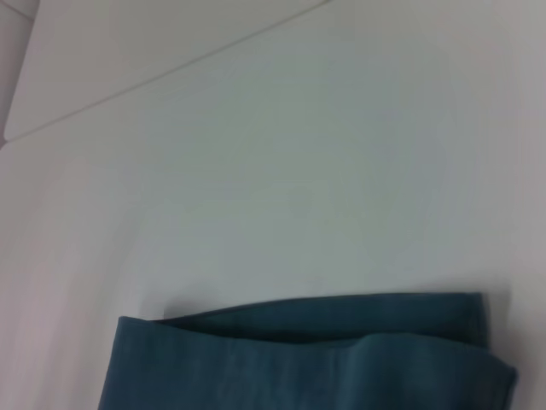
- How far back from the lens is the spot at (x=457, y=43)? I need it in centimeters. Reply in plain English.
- The distance from the camera to the spot at (x=457, y=43) is 28.2 cm.
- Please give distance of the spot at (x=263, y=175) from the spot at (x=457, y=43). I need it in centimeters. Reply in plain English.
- The spot at (x=263, y=175) and the spot at (x=457, y=43) are 14.4 cm apart.
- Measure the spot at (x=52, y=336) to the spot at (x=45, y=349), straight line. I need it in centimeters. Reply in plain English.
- The straight-line distance between the spot at (x=52, y=336) and the spot at (x=45, y=349) is 1.4 cm.
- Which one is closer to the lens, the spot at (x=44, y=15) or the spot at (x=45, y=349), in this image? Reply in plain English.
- From the camera's viewpoint, the closer of the spot at (x=44, y=15) and the spot at (x=45, y=349) is the spot at (x=45, y=349).
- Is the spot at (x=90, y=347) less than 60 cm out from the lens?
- yes
